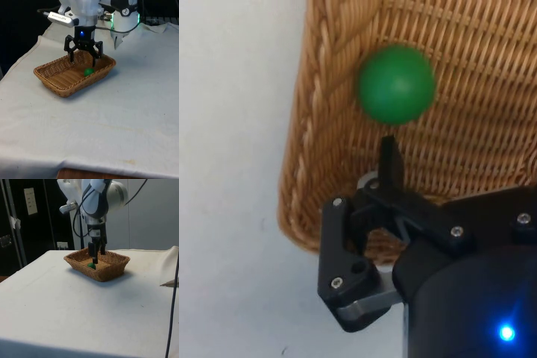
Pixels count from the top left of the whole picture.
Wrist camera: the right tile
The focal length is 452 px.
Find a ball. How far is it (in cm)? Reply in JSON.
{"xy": [396, 83], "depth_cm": 24.9}
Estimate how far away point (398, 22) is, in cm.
26.4
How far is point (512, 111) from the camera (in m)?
0.307
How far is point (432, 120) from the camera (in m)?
0.303
